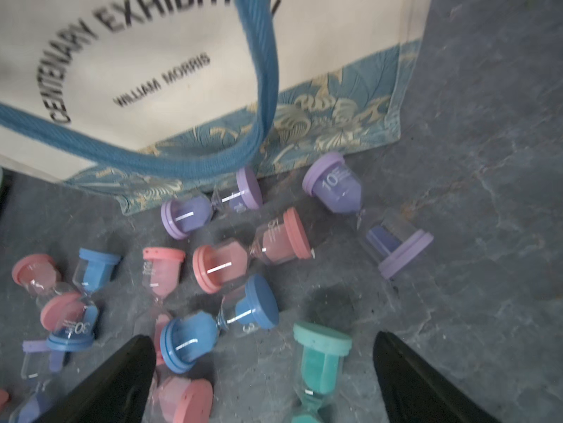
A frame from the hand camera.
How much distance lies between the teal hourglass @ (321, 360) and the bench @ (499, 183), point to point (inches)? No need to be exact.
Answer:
It's about 7 in.
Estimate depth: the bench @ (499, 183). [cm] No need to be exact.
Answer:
I'd say 20 cm.
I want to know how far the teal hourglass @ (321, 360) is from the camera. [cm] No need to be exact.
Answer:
Looks like 17 cm.
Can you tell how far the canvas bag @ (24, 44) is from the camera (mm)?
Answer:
Maybe 116 mm.
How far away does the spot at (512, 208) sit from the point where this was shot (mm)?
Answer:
I'd estimate 194 mm.
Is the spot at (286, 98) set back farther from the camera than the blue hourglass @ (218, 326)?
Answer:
No.
